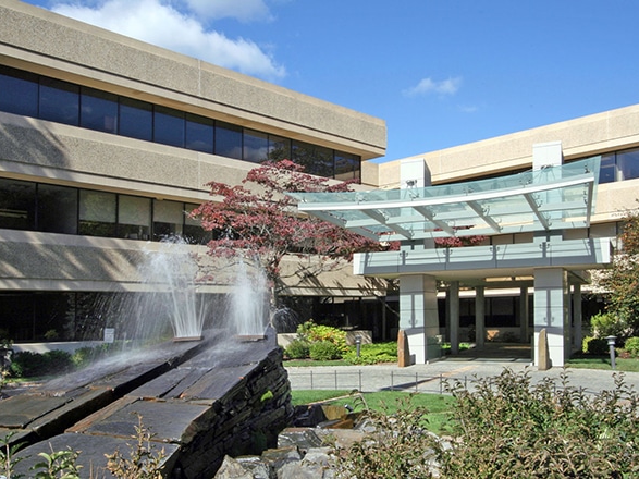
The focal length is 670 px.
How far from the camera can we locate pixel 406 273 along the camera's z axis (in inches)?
995

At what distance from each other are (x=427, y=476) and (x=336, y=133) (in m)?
29.7

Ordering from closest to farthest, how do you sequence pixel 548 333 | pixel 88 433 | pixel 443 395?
pixel 88 433
pixel 443 395
pixel 548 333

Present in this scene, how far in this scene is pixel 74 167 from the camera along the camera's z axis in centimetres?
2475

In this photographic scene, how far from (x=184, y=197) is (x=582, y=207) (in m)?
15.8

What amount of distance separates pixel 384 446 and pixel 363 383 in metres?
13.1

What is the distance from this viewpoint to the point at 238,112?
30.3 m

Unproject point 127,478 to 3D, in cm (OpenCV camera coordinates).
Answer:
(-148, 184, 515)

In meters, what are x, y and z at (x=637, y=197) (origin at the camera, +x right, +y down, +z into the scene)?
(14.87, -1.96, 31.02)

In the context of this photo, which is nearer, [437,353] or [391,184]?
[437,353]

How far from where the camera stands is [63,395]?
7.92 m

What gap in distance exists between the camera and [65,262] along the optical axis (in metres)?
24.4

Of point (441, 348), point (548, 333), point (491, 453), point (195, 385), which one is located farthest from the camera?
point (441, 348)

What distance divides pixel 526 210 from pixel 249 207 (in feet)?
37.5

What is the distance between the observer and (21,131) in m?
23.4

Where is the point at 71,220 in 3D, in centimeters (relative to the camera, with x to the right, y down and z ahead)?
(-943, -72, 2538)

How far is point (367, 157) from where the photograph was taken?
37.0 meters

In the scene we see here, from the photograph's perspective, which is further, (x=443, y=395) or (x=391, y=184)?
(x=391, y=184)

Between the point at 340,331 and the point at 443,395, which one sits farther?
the point at 340,331

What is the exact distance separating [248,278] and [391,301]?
39.2 feet

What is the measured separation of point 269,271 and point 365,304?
10223 mm

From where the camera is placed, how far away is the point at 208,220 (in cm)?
2703

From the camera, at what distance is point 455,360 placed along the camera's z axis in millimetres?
25828
